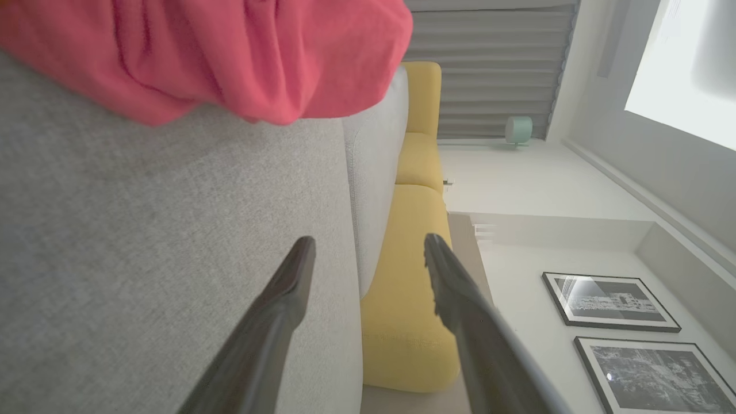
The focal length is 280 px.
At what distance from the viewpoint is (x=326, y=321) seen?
0.320m

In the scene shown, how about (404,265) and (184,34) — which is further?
(404,265)

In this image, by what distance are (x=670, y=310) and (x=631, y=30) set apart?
8.885ft

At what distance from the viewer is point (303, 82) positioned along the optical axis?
0.388ft

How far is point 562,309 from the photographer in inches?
64.55

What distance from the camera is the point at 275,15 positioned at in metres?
0.097

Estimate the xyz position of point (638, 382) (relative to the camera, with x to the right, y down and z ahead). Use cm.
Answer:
(127.6, 77.2, 124.1)

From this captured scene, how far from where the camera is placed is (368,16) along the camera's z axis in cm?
12.6

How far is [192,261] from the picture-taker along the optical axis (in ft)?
0.435

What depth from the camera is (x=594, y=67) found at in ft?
10.200

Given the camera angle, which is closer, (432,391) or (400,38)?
(400,38)

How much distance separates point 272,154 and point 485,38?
12.731 ft

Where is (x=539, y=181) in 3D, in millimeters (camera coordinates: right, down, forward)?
(1586, -350, 2561)

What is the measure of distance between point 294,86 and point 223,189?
0.069 meters

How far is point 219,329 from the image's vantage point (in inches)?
6.04

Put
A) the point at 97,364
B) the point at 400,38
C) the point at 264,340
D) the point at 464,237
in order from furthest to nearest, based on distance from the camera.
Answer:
the point at 464,237 → the point at 400,38 → the point at 97,364 → the point at 264,340

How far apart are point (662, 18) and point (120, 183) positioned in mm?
3695
